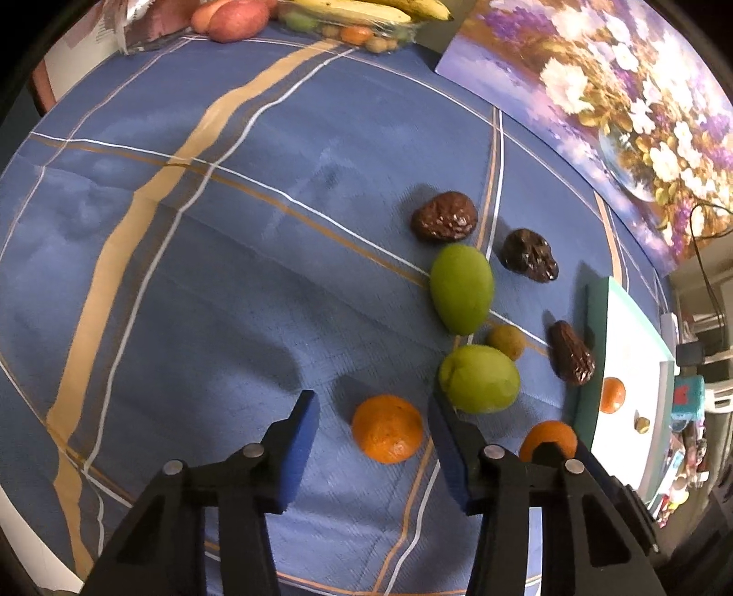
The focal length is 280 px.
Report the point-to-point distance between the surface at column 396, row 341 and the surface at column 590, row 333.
19.4 centimetres
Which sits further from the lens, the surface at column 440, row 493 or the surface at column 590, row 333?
The surface at column 590, row 333
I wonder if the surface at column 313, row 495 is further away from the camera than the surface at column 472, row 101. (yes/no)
No
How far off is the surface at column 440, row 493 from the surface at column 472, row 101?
38.4 centimetres
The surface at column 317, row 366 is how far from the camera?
14.2 centimetres
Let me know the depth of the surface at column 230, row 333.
13.2 centimetres
